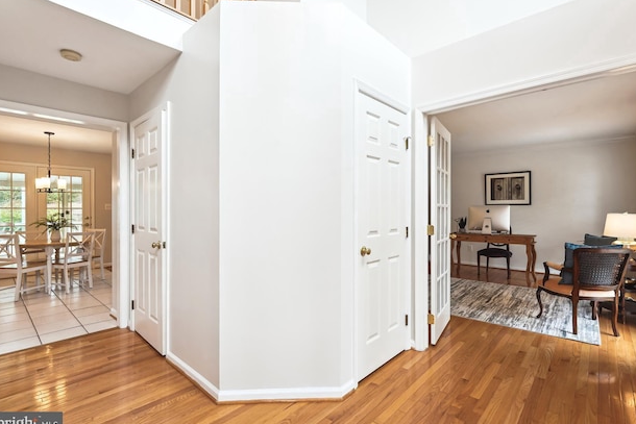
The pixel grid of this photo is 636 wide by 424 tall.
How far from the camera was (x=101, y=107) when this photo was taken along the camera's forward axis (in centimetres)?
312

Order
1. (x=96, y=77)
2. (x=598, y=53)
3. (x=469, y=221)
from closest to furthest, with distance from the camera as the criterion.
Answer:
(x=598, y=53) → (x=96, y=77) → (x=469, y=221)

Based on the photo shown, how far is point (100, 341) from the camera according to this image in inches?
113

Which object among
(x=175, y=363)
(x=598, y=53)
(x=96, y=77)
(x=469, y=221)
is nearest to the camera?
(x=598, y=53)

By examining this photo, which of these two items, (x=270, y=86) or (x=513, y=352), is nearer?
(x=270, y=86)

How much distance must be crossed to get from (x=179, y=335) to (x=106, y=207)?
5.89 metres

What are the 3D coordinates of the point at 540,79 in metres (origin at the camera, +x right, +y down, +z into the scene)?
(1.46, -0.87, 2.04)

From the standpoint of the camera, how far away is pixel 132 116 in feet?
10.4

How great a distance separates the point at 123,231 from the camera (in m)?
3.13

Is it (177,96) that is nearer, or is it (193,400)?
(193,400)

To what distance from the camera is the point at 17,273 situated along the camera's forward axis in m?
4.17

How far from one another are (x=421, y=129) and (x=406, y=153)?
0.25 meters

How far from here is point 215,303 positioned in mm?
1978

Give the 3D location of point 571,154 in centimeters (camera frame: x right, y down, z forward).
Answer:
(443, -100, 540)

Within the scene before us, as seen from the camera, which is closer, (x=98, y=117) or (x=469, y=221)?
(x=98, y=117)

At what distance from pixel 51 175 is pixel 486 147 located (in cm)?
844

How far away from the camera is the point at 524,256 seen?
5971 millimetres

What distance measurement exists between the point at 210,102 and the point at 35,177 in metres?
6.23

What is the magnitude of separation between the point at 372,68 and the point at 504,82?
93cm

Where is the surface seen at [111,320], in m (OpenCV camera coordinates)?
(-2.19, 1.15, 3.38)

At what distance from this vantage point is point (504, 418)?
1.77 metres

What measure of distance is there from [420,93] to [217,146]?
171 centimetres

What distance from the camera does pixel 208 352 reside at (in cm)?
206
